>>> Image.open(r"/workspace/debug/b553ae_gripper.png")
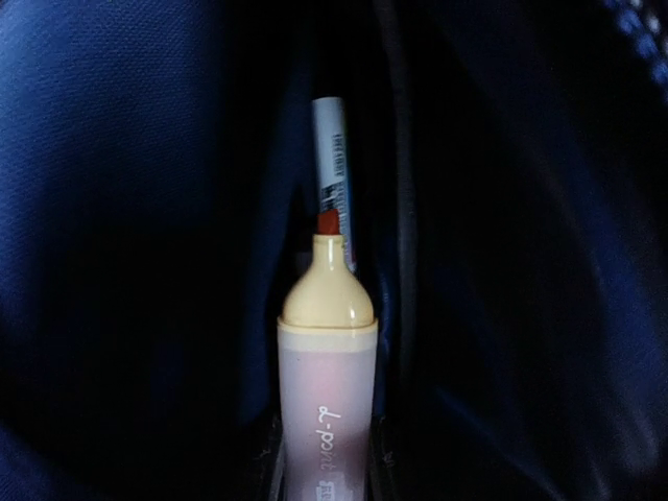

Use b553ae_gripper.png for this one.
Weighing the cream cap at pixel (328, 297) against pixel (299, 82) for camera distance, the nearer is the cream cap at pixel (328, 297).
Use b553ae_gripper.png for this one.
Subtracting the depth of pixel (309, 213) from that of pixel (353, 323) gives -2.9 centimetres.
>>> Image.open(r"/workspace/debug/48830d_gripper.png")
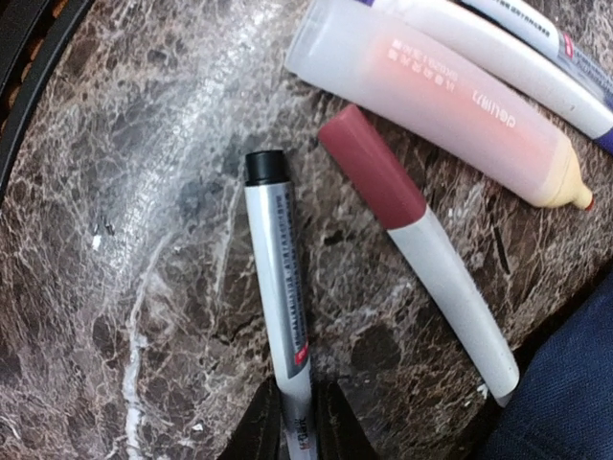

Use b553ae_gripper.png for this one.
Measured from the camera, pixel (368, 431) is 7.9 centimetres away.
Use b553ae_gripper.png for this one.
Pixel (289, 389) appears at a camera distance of 7.7 centimetres.
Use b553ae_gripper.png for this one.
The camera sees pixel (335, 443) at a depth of 7.3 centimetres.
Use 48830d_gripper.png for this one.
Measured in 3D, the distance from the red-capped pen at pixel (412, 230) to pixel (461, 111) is 3.0 centimetres.
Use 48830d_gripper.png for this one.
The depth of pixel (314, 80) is 6.7 centimetres.
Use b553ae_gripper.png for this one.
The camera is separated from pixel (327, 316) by 7.4 centimetres.
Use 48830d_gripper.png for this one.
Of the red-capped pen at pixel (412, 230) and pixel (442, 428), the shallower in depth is the red-capped pen at pixel (412, 230).
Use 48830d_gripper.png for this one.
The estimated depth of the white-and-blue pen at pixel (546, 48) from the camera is 6.6 centimetres.
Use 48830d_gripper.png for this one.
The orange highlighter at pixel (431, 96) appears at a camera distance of 6.4 centimetres.
